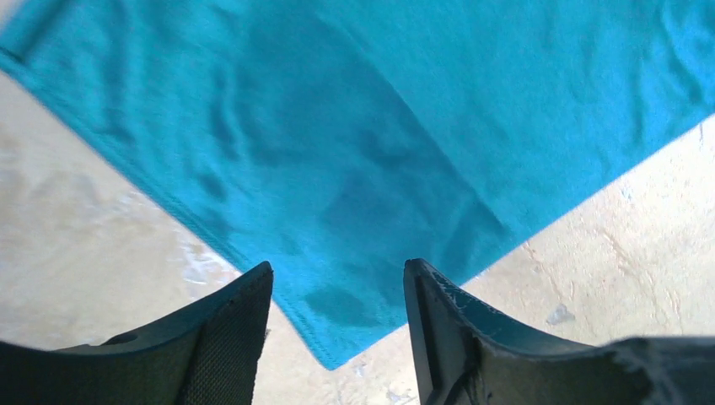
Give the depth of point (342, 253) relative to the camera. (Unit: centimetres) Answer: 20.5
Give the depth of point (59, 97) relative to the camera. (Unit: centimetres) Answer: 16.6
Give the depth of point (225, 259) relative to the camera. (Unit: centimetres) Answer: 20.3
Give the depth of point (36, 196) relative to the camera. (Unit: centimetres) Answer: 18.5
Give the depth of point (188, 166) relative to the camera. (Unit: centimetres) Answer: 18.2
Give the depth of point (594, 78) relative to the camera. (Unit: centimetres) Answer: 17.0
